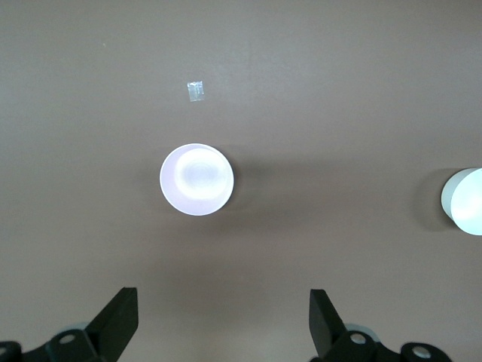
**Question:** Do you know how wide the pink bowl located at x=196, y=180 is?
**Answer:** Roughly 12.3 centimetres

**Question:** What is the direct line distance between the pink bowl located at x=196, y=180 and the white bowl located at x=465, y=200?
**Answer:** Roughly 47.2 centimetres

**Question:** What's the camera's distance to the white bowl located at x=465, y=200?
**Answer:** Roughly 50.8 centimetres

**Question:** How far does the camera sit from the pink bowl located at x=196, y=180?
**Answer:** Roughly 51.0 centimetres

